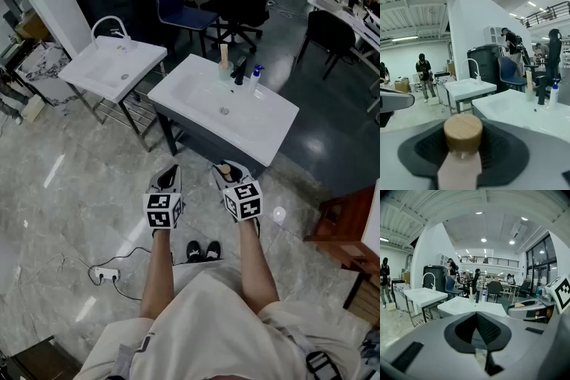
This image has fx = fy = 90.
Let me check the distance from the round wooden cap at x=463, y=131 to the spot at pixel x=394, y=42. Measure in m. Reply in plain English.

The distance of the round wooden cap at x=463, y=131 from the spot at pixel x=394, y=42 is about 5.42 m.

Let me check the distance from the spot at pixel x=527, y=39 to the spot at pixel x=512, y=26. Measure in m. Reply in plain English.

The distance of the spot at pixel x=527, y=39 from the spot at pixel x=512, y=26 is about 1.18 m.

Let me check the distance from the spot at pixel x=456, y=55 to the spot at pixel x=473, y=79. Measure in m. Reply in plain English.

The distance of the spot at pixel x=456, y=55 from the spot at pixel x=473, y=79 is about 0.61 m.

